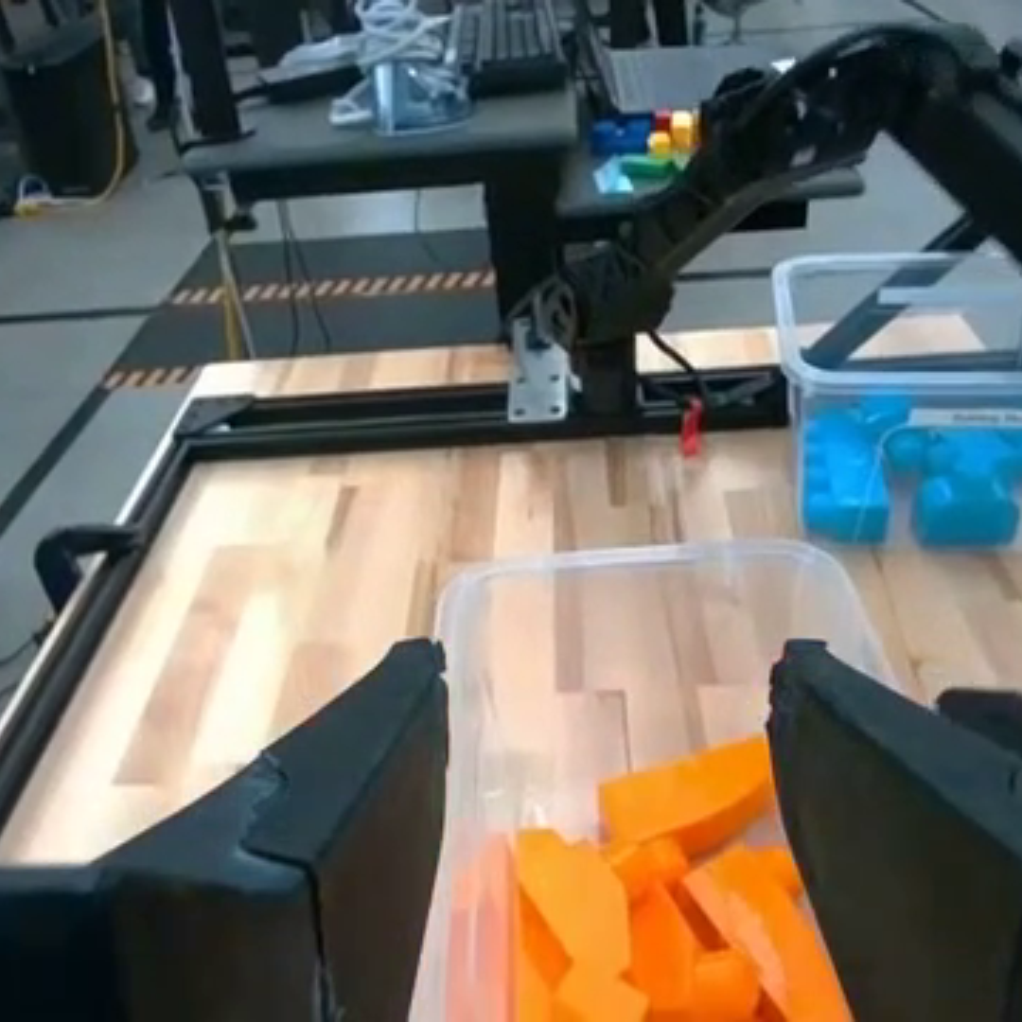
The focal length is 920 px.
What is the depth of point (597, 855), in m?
0.422
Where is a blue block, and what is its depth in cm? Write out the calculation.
Position in the image: (963, 509)
Edges: (912, 511), (1020, 511)
Size in the image = 1020 − 912 = 108 px
Physical size ≈ 7.0 cm
Distance = focal length × physical size / size in the image = 920 × 7.0 / 108 = 59.6 cm
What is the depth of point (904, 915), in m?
0.075
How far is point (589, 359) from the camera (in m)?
0.762
